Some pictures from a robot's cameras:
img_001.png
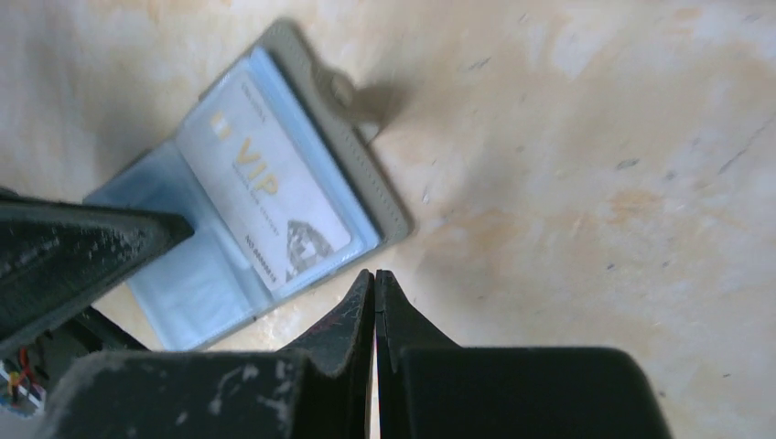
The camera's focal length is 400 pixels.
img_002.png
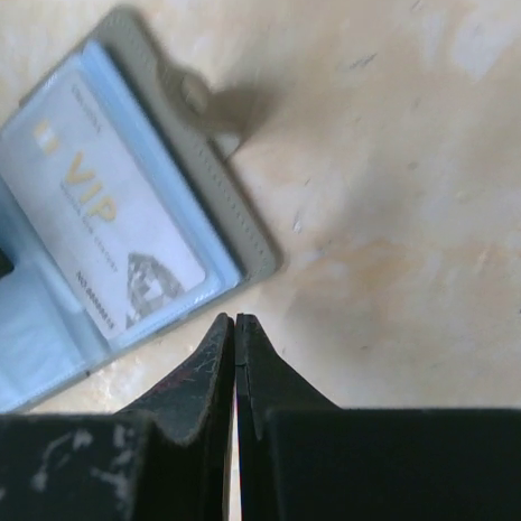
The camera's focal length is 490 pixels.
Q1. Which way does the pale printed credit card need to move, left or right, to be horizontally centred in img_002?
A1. right

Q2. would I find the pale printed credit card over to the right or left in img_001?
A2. left

